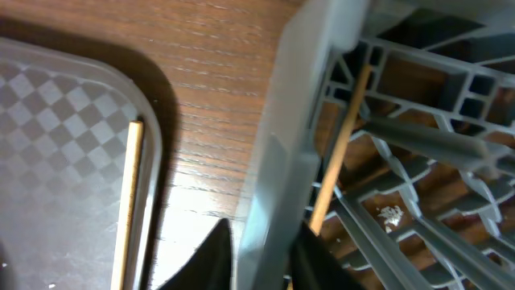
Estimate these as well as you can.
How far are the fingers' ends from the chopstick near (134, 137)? The chopstick near (134, 137) is 11.0 centimetres away.
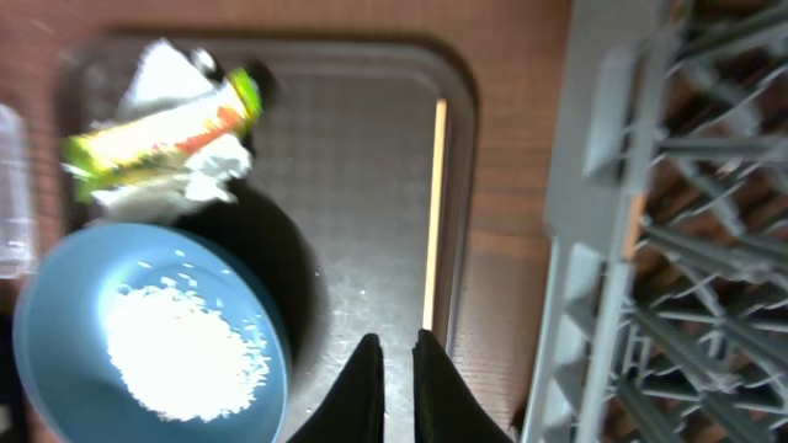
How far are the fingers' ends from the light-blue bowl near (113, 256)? The light-blue bowl near (113, 256) is 28.4 centimetres away.
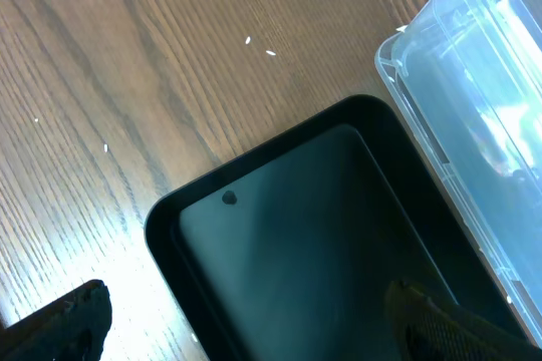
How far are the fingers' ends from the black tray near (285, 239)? The black tray near (285, 239) is 16.1 centimetres away.
